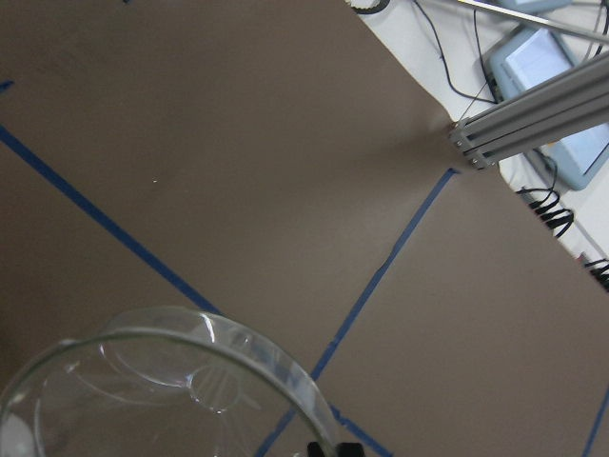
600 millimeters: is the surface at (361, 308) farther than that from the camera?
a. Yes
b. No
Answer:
b
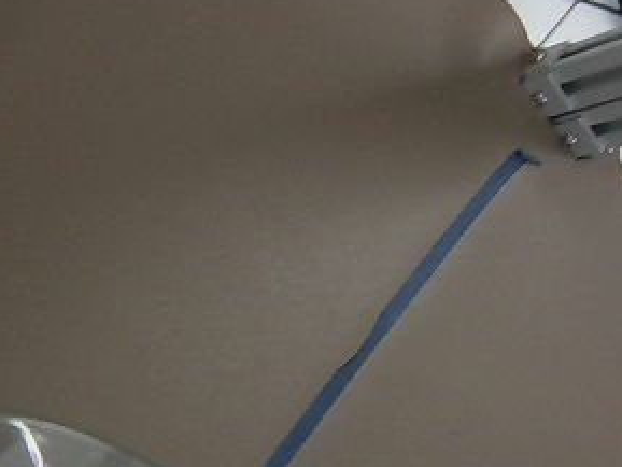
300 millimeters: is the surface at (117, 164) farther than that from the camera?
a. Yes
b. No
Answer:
a
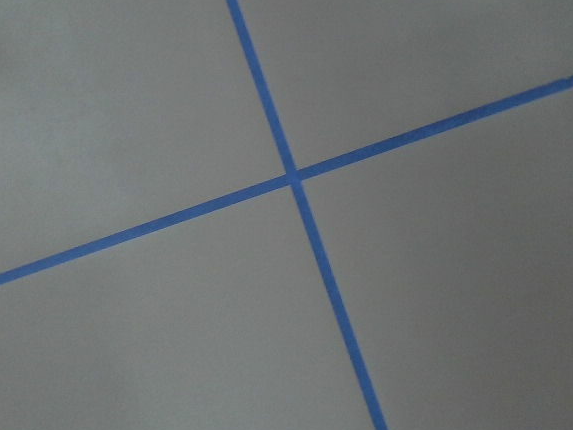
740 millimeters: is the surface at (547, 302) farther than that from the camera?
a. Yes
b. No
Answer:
b
